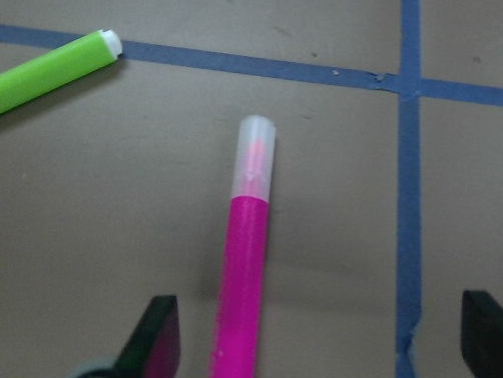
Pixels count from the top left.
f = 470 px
The sideways direction that takes the gripper away from the pink pen near (243,262) is right.
Horizontal direction the green pen near (94,51) must be moved in the image to align with the gripper: right.
In image terms, the vertical direction the pink pen near (243,262) must move to reach the green pen near (94,51) is up.
